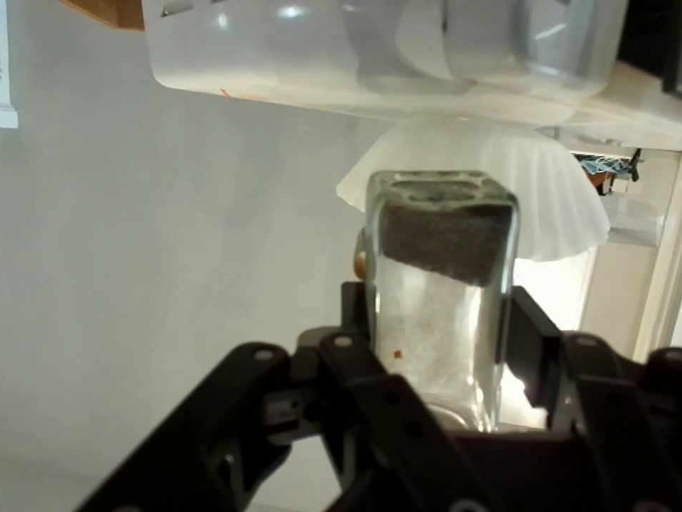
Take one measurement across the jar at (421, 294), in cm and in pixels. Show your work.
Physical span: about 4.0 cm
Edges: (365, 288), (506, 303)
Span in pixels = sqrt((506 - 365)^2 + (303 - 288)^2) = 142 px
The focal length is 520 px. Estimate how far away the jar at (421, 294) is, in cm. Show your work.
Distance = focal length * physical span / span in pixels = 520 * 4.0 / 142 = 14.6 cm
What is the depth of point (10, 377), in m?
2.170
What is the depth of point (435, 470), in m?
0.076
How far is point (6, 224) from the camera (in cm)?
201.3
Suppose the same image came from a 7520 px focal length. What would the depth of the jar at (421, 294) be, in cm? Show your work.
Distance = focal length * physical span / span in pixels = 7520 * 4.0 / 142 = 211.8 cm
